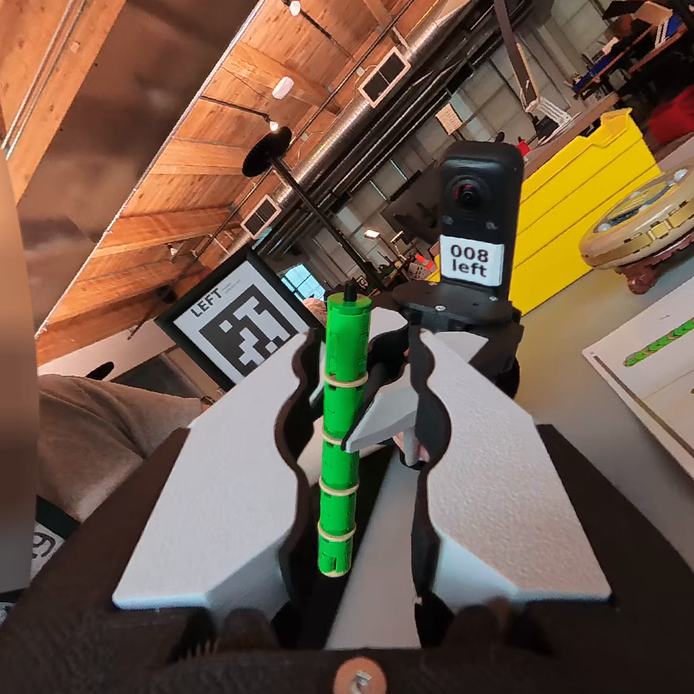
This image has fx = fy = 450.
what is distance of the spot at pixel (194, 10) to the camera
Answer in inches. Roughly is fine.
Around 109 in.
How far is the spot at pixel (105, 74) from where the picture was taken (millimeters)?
Maybe 3015 mm.
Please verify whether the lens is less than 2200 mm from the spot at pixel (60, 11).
No
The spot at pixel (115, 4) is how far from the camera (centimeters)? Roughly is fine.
Looks like 283 cm.
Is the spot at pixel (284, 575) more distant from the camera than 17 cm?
No
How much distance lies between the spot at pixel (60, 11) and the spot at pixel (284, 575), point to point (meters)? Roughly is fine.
Around 3.88 m, point to point.
